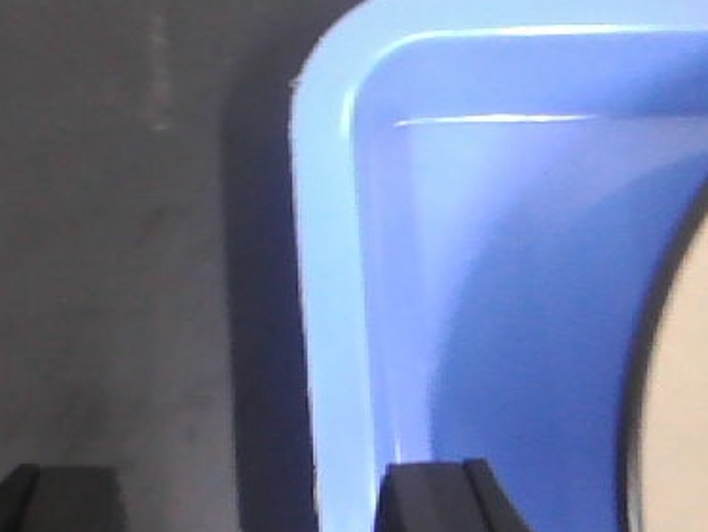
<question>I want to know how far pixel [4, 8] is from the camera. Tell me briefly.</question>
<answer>The camera's distance to pixel [4, 8] comes out to 24.7 centimetres.</answer>
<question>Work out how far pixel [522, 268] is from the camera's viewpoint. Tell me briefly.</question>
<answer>Pixel [522, 268] is at a depth of 25.7 centimetres.</answer>
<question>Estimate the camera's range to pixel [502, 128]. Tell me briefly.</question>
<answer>The z-distance from the camera to pixel [502, 128] is 26.3 centimetres.</answer>
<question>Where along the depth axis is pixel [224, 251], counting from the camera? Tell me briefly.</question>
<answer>The camera is separated from pixel [224, 251] by 24.5 centimetres.</answer>
